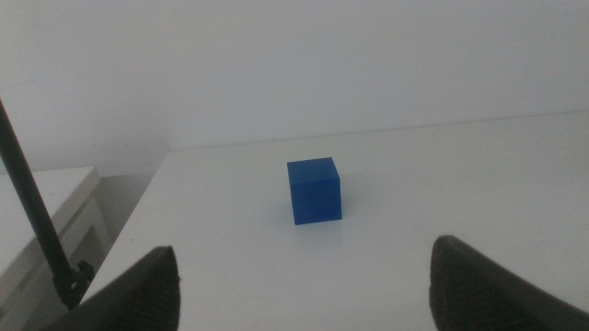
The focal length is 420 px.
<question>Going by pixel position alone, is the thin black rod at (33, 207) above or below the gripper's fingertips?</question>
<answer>In the picture, the thin black rod at (33, 207) is above the gripper's fingertips.</answer>
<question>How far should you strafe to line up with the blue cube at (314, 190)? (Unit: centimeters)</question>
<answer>Close to 1.7 centimeters right.</answer>
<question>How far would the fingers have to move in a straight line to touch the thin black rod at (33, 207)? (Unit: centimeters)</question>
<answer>Something like 38.6 centimeters.</answer>
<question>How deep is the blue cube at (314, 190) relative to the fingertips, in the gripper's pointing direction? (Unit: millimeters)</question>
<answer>It's 281 millimeters.</answer>
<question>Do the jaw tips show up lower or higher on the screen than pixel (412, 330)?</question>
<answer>In the camera image, the jaw tips appear higher than pixel (412, 330).</answer>
